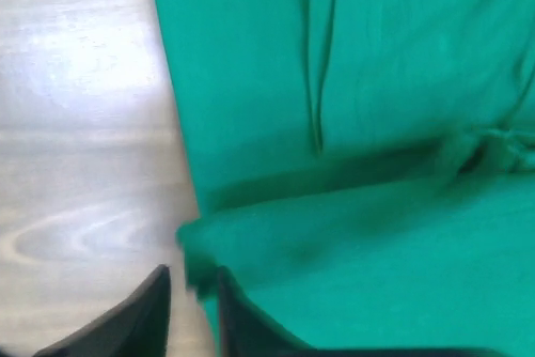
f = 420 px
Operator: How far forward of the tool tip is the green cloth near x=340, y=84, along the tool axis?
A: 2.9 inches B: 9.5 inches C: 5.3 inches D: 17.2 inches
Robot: A
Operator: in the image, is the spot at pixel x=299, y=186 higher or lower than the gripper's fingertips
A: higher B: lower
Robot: A
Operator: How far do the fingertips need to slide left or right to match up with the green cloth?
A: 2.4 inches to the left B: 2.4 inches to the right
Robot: B
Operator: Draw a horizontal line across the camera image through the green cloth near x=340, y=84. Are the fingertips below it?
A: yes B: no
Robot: A
